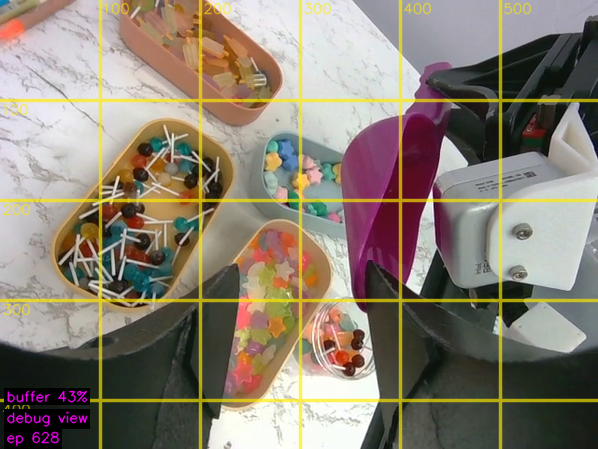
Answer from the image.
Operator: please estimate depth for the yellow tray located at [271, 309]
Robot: Approx. 392mm
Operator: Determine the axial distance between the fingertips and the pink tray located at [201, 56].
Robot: Approx. 357mm
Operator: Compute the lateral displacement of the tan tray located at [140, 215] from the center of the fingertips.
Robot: Left: 154mm
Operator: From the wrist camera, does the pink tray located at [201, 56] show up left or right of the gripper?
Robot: Left
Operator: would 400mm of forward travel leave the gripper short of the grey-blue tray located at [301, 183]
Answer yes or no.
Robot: No
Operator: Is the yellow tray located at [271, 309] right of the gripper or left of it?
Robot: Left
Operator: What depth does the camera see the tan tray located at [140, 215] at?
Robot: Approx. 347mm
